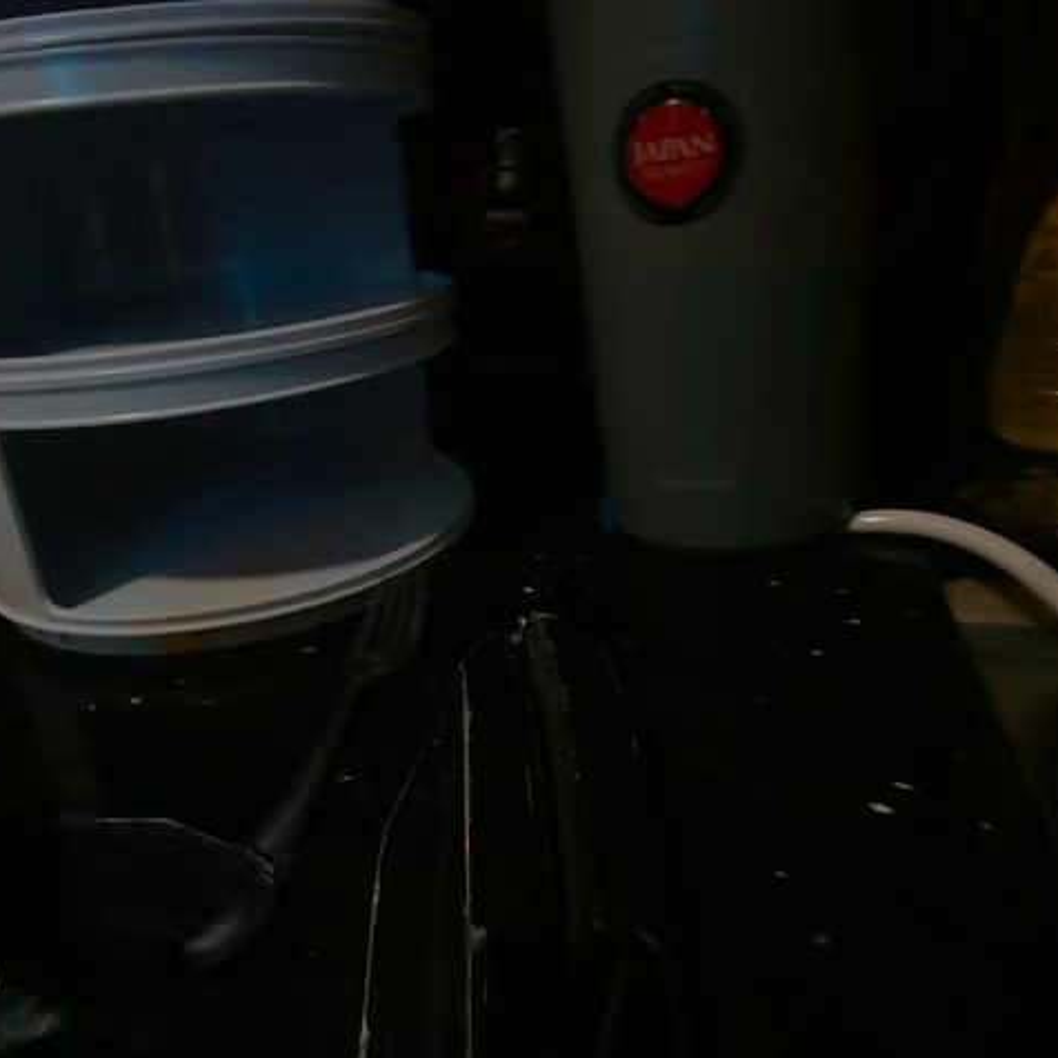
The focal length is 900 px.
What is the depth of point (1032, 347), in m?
0.38
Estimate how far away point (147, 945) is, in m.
0.21
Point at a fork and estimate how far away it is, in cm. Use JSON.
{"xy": [352, 690], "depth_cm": 31.3}
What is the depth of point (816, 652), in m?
0.31
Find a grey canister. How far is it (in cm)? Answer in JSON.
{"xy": [719, 287], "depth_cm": 33.6}
